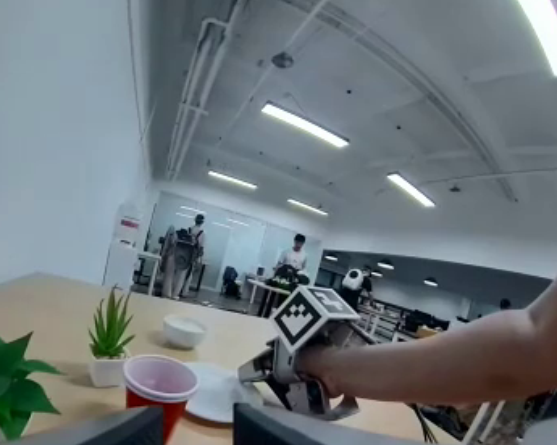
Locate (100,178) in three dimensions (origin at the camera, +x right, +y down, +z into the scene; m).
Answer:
(-1.162, -0.375, 1.405)

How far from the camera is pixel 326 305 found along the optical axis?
0.966ft

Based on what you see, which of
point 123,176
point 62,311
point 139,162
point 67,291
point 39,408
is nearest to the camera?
point 39,408

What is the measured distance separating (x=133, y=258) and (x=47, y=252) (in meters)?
1.684

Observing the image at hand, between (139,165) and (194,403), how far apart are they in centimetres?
355.1

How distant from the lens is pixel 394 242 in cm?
536.0

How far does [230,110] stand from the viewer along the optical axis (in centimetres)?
429.8

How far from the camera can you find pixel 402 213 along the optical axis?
18.074 ft

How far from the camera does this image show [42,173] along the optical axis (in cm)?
62.6

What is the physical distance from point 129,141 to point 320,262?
4.820 m

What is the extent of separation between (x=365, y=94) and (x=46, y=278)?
4076 mm

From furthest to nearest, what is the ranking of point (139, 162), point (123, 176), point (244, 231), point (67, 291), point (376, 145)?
point (244, 231) > point (376, 145) > point (139, 162) > point (123, 176) > point (67, 291)

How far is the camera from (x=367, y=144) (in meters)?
4.628

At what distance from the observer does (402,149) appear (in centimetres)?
445.3

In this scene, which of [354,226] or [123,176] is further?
[354,226]

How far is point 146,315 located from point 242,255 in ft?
15.829

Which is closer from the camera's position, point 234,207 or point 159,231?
point 159,231

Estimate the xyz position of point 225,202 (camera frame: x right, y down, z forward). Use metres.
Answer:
(-1.141, -0.468, 5.415)

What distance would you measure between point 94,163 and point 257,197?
4.630m

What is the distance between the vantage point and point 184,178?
16.779ft

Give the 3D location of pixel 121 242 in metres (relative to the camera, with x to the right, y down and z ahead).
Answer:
(-1.626, 0.145, 2.228)

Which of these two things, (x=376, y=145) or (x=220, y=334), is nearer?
(x=220, y=334)

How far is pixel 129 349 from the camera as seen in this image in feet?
1.085
